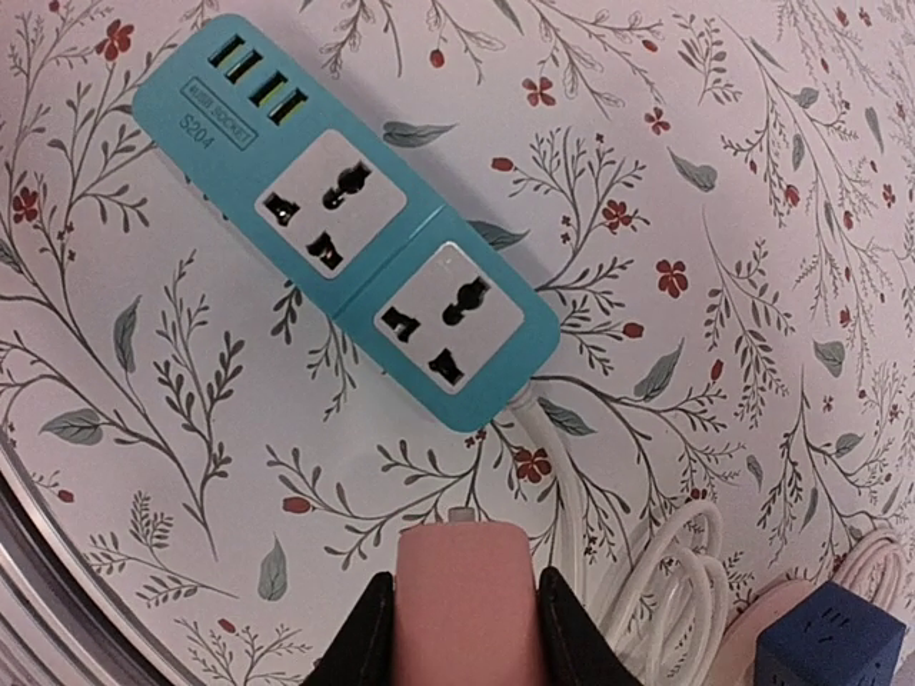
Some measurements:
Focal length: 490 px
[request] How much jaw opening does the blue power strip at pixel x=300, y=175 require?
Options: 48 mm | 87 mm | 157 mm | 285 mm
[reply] 48 mm
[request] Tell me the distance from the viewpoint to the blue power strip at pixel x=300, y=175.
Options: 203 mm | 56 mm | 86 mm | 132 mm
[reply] 132 mm
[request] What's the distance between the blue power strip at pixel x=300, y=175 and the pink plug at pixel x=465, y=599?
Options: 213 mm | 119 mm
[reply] 119 mm
